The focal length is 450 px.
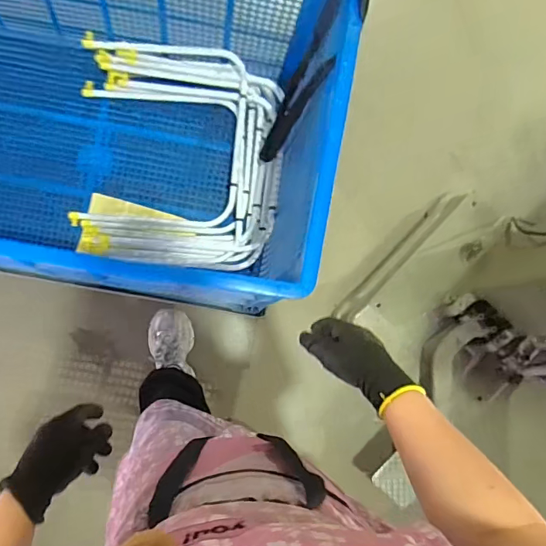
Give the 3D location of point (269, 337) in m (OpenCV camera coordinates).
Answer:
(-0.022, 0.208, 1.397)

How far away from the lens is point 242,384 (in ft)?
4.495

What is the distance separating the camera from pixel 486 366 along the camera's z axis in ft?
4.343

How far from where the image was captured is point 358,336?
21.41 inches

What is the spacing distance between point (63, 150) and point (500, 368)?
1353 millimetres

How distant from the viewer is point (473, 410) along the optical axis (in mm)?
1353

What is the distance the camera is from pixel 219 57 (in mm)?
1277

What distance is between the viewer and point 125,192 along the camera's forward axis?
1.258 meters

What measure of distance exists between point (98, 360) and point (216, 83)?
84.0 cm

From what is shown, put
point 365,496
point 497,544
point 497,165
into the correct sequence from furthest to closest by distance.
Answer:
point 497,165 → point 365,496 → point 497,544

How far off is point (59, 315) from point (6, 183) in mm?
555

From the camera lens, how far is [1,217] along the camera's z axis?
115.5 centimetres

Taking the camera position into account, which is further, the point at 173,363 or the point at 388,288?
the point at 388,288

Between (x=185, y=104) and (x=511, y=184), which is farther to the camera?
(x=511, y=184)

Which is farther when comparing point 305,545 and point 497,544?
point 497,544

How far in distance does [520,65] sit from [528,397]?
55.77 inches

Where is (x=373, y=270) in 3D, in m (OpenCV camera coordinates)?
(0.292, 0.004, 1.470)

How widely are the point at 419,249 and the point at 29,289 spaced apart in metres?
1.350

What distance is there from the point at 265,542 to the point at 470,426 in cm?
128.1

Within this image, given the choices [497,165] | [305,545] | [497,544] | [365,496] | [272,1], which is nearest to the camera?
[305,545]

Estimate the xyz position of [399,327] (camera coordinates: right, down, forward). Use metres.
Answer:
(0.343, 0.166, 1.341)

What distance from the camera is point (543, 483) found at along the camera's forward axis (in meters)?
1.637

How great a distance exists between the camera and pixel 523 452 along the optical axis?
1659 mm
